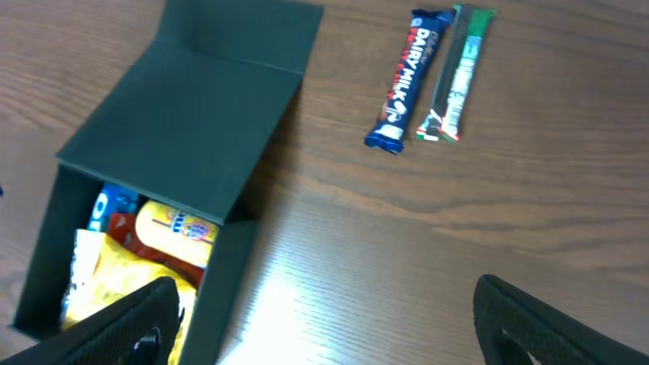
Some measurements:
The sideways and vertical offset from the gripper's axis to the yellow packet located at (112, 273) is 21.2 cm to the left and 15.0 cm down.
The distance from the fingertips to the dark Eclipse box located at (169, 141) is 28.8 cm.
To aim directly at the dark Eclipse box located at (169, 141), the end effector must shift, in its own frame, down.
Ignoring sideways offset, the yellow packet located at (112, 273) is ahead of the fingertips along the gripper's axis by 18.7 cm.
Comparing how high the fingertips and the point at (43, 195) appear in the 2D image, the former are lower.
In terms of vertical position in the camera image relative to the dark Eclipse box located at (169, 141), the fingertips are further down.
